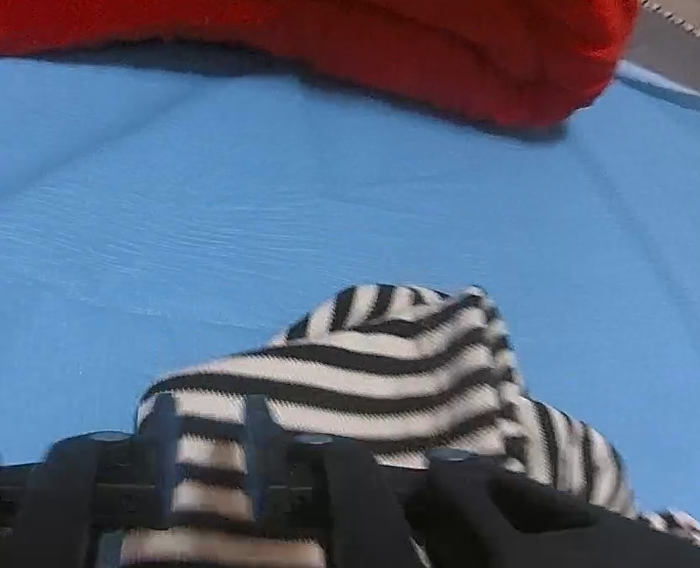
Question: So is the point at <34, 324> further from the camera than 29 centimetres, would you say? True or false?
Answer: False

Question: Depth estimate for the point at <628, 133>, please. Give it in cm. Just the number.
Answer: 52.1

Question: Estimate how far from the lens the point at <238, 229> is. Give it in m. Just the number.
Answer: 0.274

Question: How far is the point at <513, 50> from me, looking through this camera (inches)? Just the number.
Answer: 13.2

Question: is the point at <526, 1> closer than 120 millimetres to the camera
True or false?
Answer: False

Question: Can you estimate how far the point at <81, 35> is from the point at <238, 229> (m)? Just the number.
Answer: 0.132

